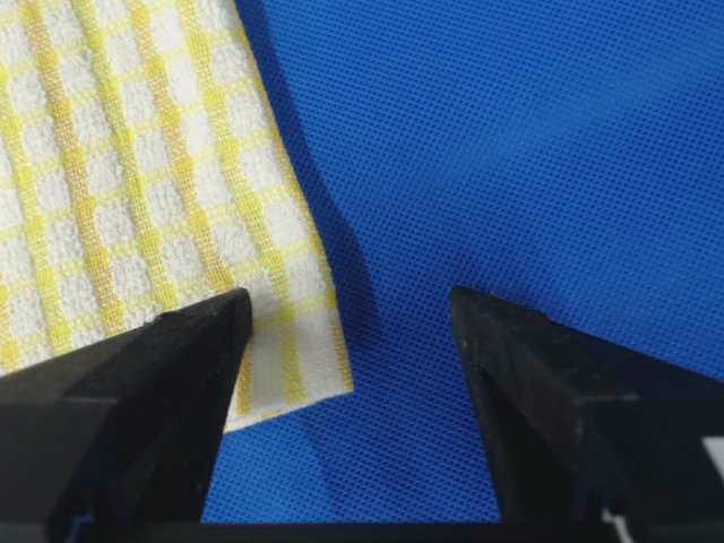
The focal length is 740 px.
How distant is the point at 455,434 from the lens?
0.496ft

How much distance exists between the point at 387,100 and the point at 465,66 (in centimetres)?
1.8

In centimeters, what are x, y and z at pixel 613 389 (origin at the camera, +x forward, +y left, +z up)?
(9.1, -3.2, -1.3)

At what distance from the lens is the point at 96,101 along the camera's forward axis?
0.15 metres

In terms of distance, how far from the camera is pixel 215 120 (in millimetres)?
148

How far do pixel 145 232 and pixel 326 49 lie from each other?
0.06 meters

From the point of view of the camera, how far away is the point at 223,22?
15.0cm

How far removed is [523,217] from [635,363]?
58 millimetres

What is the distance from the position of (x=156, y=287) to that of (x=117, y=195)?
0.067 ft

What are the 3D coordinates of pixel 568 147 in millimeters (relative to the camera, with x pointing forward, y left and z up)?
(153, -44, 28)

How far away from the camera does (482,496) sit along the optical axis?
149 millimetres

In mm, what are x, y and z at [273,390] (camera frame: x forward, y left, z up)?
(152, 17, -23)

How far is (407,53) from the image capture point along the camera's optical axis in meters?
0.16

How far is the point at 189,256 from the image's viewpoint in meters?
0.15

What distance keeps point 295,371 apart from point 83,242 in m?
0.05

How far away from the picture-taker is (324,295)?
5.70 inches

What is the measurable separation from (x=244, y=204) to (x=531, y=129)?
0.06m

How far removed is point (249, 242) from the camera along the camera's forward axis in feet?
0.47
